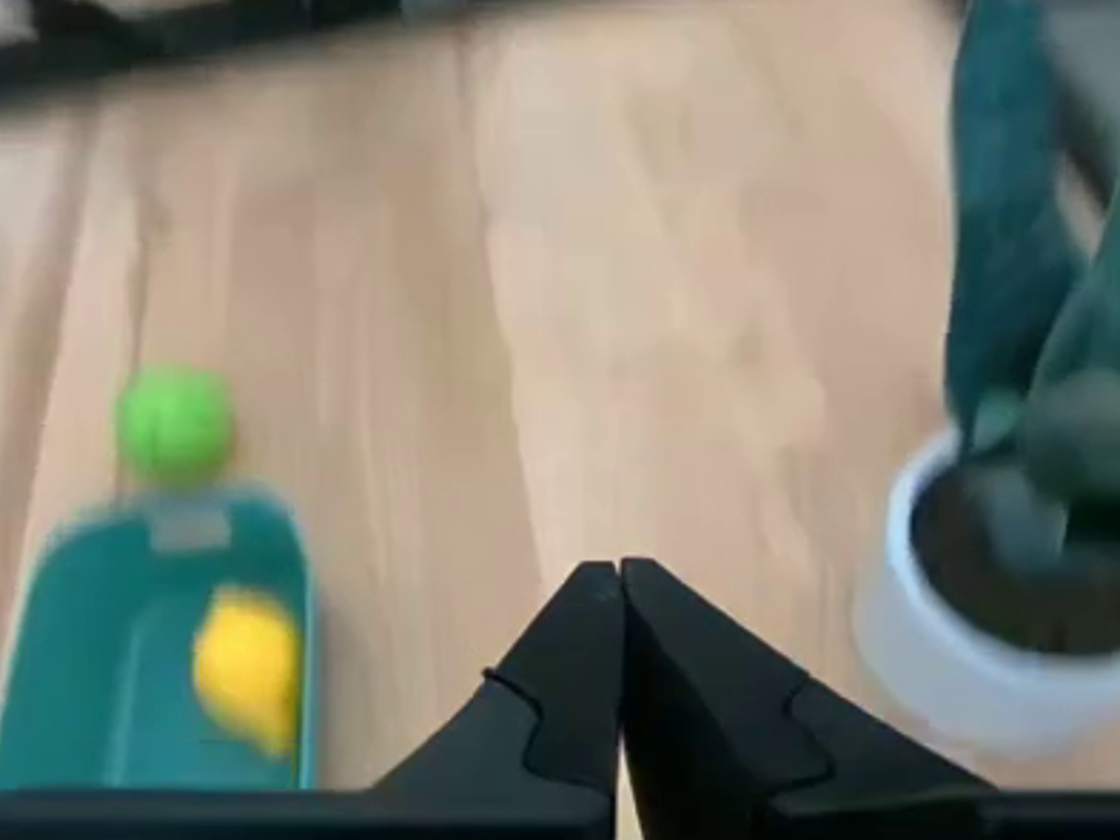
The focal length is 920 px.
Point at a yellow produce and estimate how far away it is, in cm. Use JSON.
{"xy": [252, 656], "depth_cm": 33.3}
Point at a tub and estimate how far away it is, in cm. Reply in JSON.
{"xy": [89, 670], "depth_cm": 36.6}
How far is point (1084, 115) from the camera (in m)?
0.486
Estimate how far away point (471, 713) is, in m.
0.067
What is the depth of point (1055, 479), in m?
0.213
